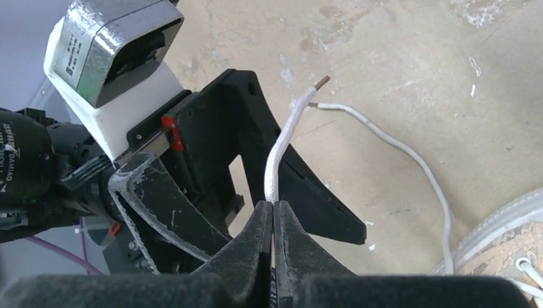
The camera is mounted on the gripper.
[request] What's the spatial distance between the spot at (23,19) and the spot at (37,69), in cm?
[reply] 10.4 cm
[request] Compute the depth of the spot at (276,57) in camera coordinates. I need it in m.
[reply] 0.406 m
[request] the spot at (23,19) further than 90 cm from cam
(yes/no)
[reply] no
